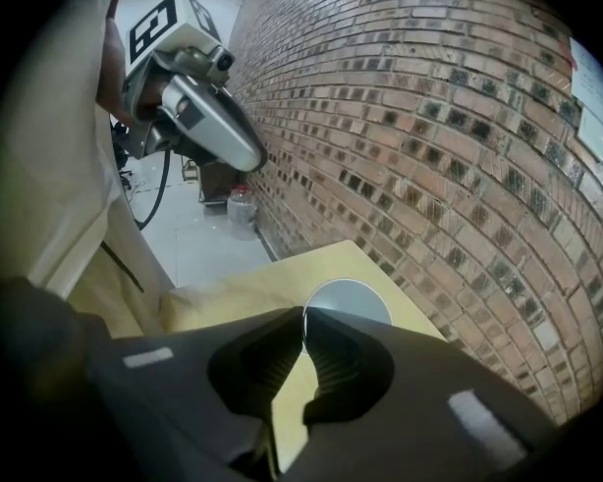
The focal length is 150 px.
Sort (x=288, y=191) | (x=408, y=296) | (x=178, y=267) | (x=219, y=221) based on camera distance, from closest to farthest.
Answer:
(x=408, y=296) → (x=288, y=191) → (x=178, y=267) → (x=219, y=221)

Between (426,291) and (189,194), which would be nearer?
(426,291)

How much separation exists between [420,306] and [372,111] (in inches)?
25.42

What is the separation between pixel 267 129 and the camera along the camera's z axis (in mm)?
912

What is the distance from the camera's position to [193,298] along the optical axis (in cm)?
26.8

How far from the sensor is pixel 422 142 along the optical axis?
10.74 inches

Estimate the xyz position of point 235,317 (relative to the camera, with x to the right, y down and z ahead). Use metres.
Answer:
(-0.134, 0.155, 0.269)

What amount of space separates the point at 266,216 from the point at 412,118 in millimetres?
1148

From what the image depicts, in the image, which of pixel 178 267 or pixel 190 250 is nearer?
pixel 178 267

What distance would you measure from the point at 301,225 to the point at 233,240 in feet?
2.89

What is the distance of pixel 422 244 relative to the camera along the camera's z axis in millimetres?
348

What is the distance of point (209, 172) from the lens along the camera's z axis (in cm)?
126.1

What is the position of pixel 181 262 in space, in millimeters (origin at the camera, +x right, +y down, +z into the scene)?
(-1032, 193, 1075)

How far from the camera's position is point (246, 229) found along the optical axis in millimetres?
1395

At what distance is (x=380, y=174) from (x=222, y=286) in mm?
535

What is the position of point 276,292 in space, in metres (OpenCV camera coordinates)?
(-0.059, 0.120, 0.336)

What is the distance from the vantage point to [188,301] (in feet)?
0.85

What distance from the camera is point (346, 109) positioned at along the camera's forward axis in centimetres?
41.5

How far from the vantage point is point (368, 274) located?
449 millimetres

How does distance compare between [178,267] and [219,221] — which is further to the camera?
[219,221]

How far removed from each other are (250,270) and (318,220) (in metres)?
0.43

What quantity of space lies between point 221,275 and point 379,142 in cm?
130.0

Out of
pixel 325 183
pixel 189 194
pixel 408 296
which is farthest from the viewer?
pixel 189 194
